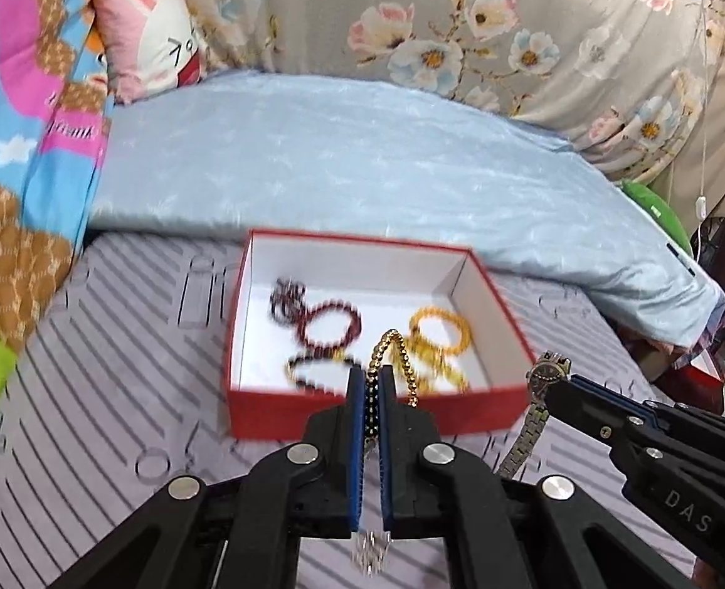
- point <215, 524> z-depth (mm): 64
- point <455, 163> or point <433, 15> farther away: point <433, 15>
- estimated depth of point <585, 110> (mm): 1005
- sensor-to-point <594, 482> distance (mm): 262
